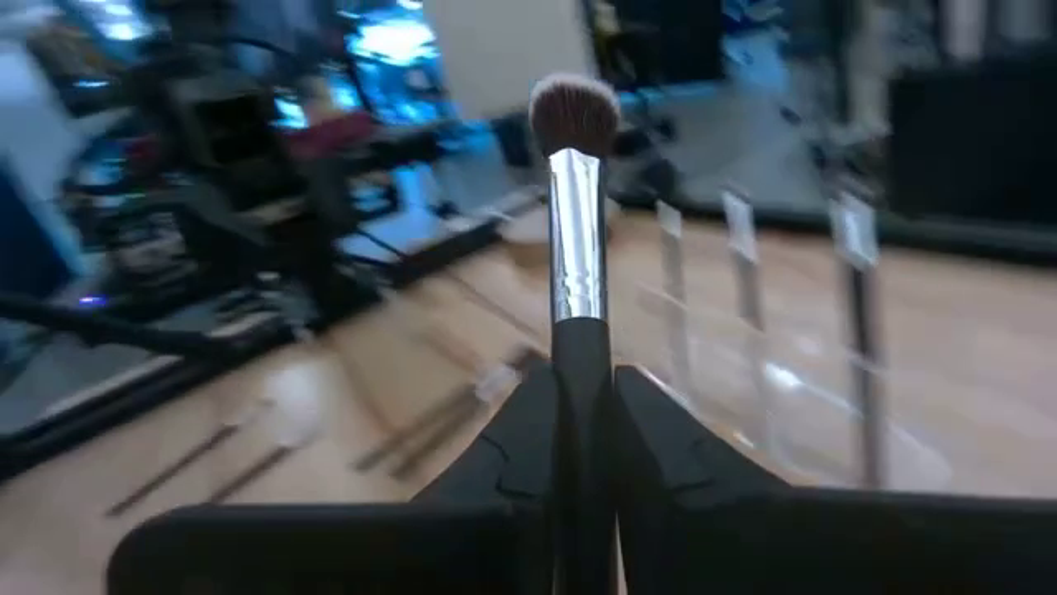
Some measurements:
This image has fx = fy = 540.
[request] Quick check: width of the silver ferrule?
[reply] about 0.011 meters
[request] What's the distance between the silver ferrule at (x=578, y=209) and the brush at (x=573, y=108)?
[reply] about 0.025 meters
